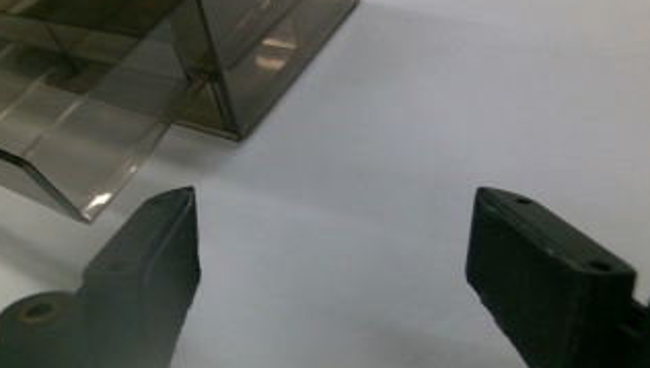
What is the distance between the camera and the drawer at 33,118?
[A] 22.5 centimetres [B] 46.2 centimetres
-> A
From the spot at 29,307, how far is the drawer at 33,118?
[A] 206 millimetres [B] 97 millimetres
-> A
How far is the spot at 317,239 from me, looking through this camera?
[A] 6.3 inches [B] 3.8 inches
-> A
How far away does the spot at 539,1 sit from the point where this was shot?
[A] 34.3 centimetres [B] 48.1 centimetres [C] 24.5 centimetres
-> C
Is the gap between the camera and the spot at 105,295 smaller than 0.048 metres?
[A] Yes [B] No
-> B
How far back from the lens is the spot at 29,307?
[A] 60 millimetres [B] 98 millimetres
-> A
